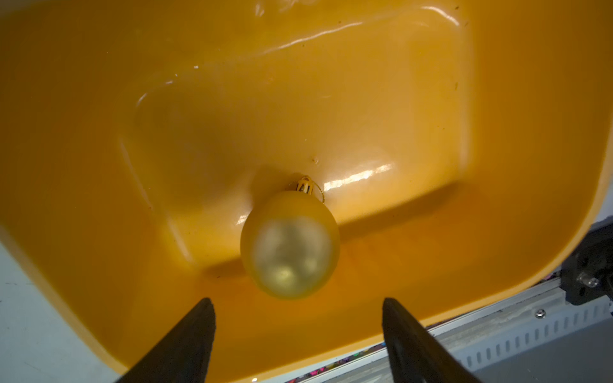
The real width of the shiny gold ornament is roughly 5.9 cm.
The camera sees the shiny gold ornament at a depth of 11.8 cm.
